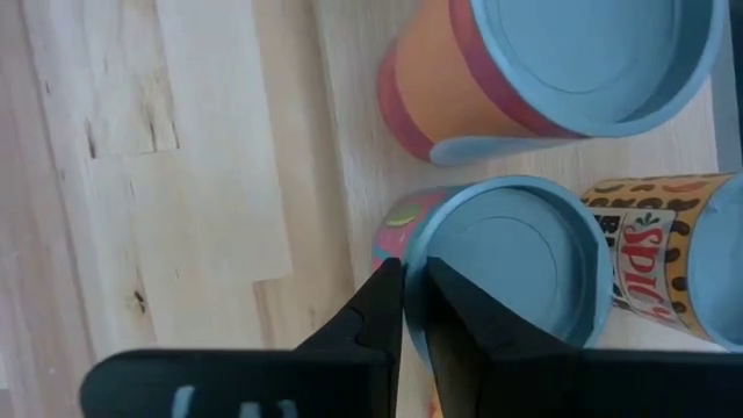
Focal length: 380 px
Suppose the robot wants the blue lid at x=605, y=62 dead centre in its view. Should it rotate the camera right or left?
right
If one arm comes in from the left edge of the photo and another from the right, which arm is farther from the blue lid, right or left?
left
